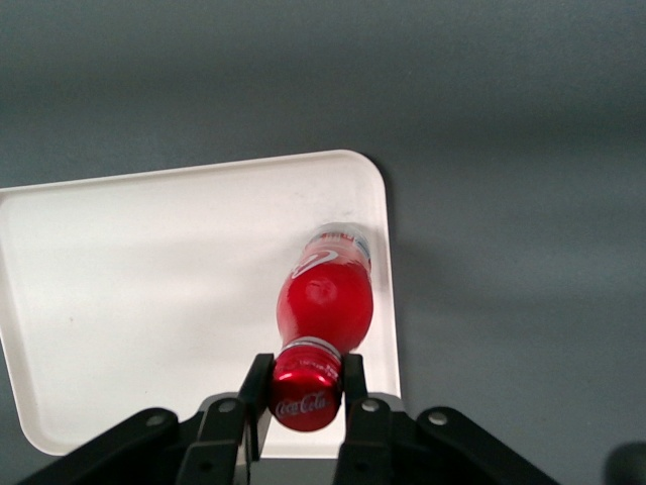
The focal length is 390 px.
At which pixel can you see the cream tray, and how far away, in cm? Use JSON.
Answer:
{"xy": [151, 274], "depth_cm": 34.9}

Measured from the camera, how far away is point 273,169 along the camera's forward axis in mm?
318

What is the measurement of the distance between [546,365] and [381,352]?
0.445 feet

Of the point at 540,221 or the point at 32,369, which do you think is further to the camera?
the point at 32,369

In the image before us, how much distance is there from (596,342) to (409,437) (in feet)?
0.94

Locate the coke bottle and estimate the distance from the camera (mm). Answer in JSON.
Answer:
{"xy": [329, 297], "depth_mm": 183}

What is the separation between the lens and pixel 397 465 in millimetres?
92

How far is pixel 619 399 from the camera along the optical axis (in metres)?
0.32

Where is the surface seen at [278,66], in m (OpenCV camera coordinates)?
(-0.039, -0.139, 0.305)

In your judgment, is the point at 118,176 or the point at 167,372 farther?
the point at 167,372

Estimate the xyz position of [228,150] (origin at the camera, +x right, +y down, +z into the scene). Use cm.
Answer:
(-8.2, -7.7, 32.1)

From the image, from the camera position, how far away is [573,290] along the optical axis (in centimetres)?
30.5

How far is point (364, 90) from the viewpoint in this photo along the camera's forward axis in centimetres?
30.0

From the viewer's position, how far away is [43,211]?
0.35m

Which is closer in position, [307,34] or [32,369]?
[307,34]

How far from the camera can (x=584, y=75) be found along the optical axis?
0.28 meters

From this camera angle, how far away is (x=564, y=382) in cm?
31.8

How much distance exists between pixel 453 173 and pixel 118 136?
28.1 centimetres

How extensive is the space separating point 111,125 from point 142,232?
0.311 ft
